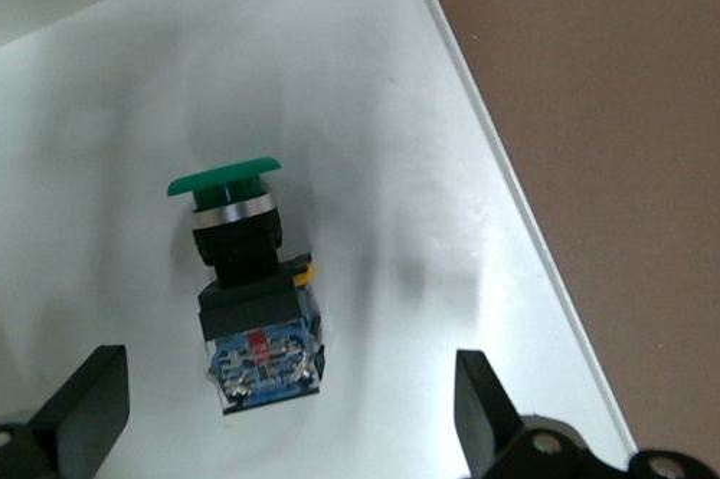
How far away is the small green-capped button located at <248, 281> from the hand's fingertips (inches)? 1.2 inches.
